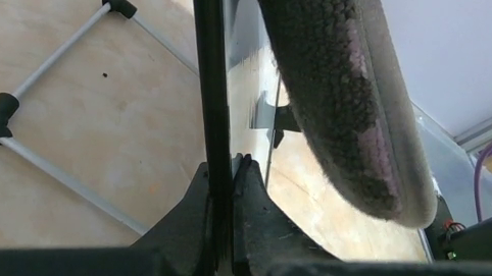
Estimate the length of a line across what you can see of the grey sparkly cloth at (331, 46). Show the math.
Physical span ≈ 2.5 cm
Edge pixels: (278, 62), (388, 31)
Apparent span = √((388 − 278)² + (62 − 31)²) = 114 px
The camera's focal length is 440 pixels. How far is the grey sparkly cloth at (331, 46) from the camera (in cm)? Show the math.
Distance from the camera = focal length × physical span / apparent span = 440 × 2.5 / 114 = 9.6 cm
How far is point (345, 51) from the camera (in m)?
0.095
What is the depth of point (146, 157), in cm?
25.8
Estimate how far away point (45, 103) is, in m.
0.229
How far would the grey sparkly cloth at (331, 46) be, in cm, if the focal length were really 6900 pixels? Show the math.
Distance from the camera = focal length × physical span / apparent span = 6900 × 2.5 / 114 = 151.3 cm
